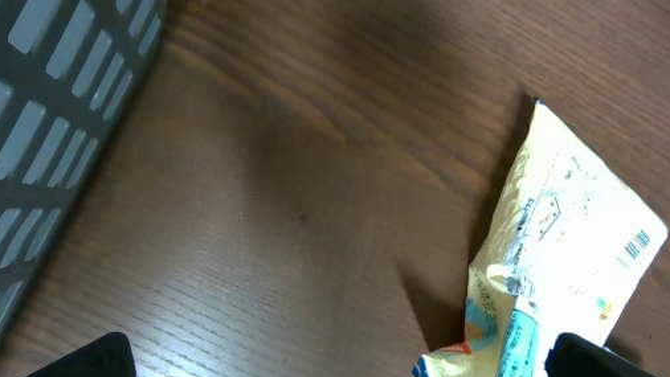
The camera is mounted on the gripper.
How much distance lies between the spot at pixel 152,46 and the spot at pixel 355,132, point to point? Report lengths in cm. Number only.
12.6
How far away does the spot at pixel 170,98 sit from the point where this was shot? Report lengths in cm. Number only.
26.1
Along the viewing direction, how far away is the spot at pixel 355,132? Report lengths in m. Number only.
0.278
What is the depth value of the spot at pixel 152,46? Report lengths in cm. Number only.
22.7
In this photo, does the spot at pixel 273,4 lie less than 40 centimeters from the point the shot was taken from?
yes
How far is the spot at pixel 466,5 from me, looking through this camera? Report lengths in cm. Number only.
30.1
